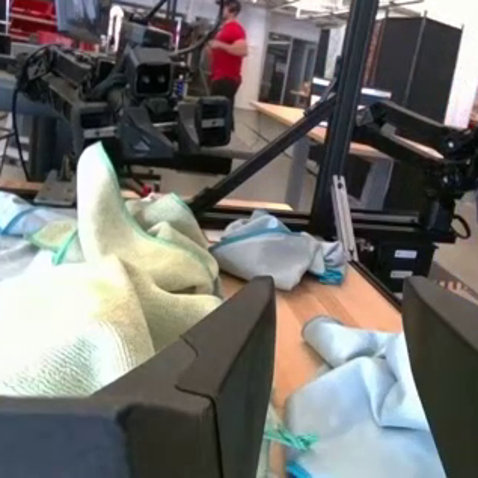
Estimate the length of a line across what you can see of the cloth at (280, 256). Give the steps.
Real size ≈ 16.9 cm
Edge pixels: (223, 232), (340, 281)
Apparent size = √((340 − 223)² + (281 − 232)²) = 127 px
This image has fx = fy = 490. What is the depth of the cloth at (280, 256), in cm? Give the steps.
Depth = focal length × real size ÷ apparent size = 490 × 16.9 ÷ 127 = 65.2 cm
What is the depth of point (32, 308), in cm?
25.4
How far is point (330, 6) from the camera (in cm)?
481.7
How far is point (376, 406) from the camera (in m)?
0.385
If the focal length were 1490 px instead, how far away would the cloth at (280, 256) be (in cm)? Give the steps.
Depth = focal length × real size ÷ apparent size = 1490 × 16.9 ÷ 127 = 198.3 cm
